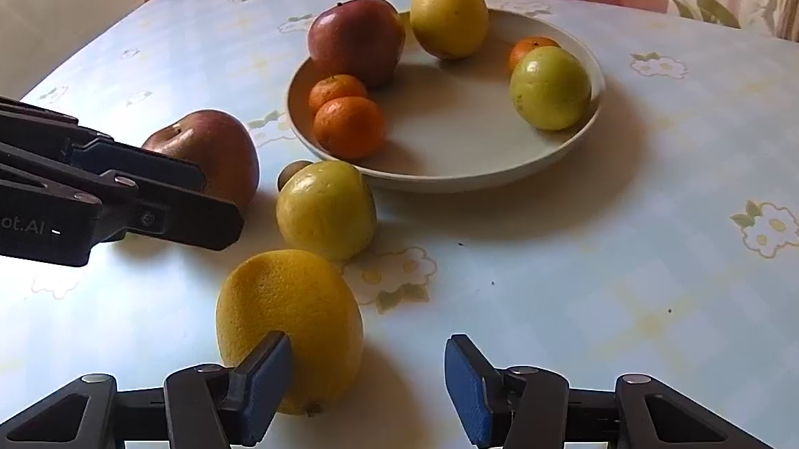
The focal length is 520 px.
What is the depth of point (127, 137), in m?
0.369
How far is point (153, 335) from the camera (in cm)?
23.9
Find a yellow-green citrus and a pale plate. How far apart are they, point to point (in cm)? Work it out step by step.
Yellow-green citrus: at (325, 207), depth ≈ 22.4 cm
Pale plate: at (532, 165), depth ≈ 23.8 cm
Gap across the image ≈ 9.9 cm
Depth gap = 23.8 − 22.4 = 1.4 cm
Straight-line distance = √(gap across the image² + depth gap²) = √(9.9² + 1.4²) = 10.0 cm
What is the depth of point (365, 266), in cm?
24.7
